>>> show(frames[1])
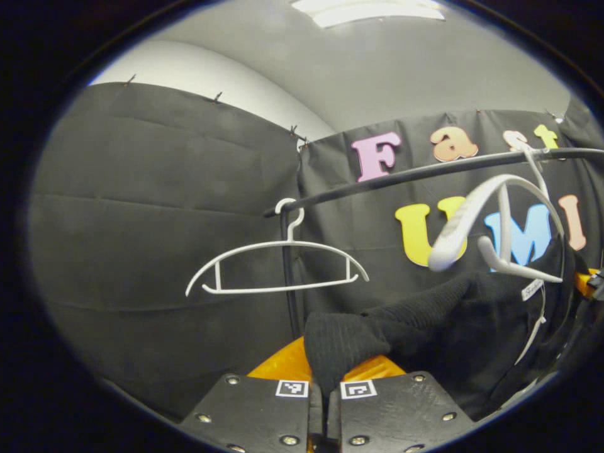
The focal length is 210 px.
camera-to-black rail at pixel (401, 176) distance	24.9cm
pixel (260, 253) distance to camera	89.1cm
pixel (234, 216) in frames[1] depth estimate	83.5cm
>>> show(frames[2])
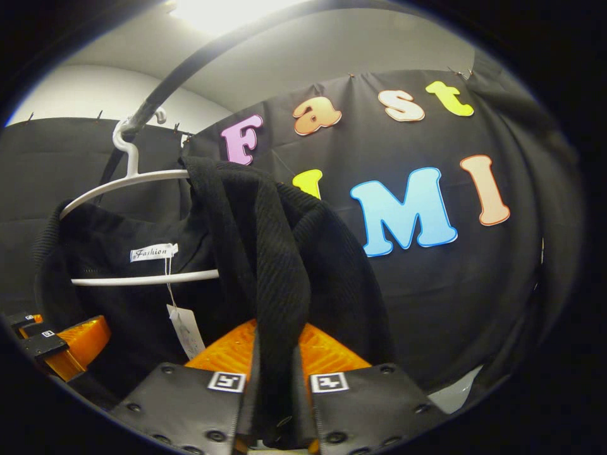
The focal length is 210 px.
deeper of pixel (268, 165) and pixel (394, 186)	pixel (268, 165)
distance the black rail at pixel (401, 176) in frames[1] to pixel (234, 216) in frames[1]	72.6cm
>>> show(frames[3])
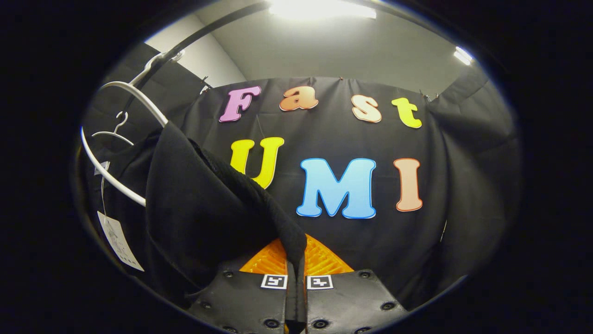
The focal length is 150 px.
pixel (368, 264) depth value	49.9cm
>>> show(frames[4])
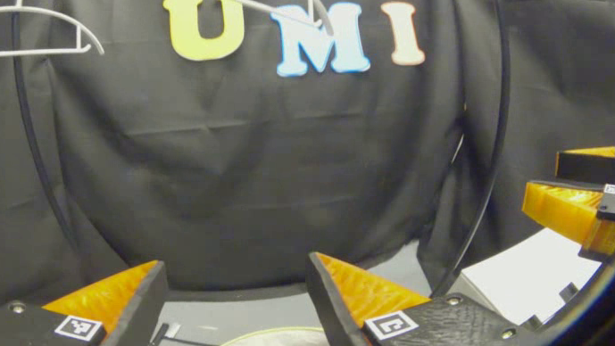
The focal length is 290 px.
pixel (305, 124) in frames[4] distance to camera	96.7cm
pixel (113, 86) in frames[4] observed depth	78.3cm
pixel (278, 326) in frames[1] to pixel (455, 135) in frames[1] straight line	142.4cm
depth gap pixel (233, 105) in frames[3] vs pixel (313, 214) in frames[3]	21.5cm
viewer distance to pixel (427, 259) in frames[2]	60.5cm
